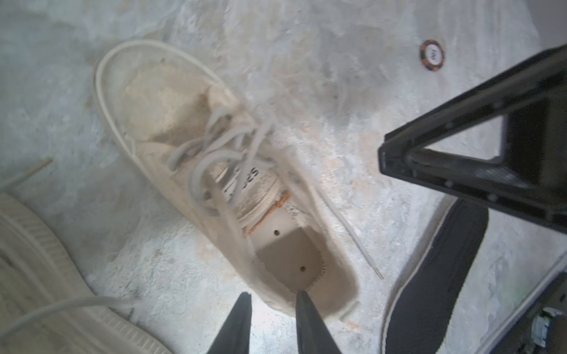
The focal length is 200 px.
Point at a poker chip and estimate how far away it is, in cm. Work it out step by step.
Pixel: (432, 54)
Endpoints: (425, 41), (438, 68)
Size in the image = sqrt((438 - 425)^2 + (68 - 41)^2) = 30 px
Actual size ≈ 3.8 cm
Depth = focal length * actual size / size in the image = 200 * 3.8 / 30 = 25.3 cm
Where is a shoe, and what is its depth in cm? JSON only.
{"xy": [420, 311], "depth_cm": 22.7}
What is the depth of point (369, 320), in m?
0.22
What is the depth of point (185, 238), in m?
0.17
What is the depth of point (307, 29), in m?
0.21
